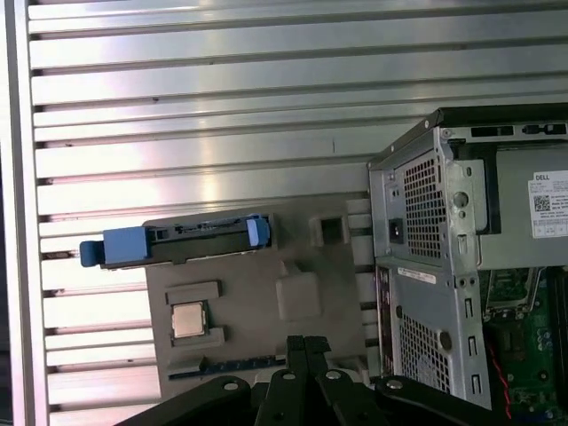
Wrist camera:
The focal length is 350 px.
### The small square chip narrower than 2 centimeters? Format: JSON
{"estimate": false}

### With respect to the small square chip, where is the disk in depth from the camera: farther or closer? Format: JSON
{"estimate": "closer"}

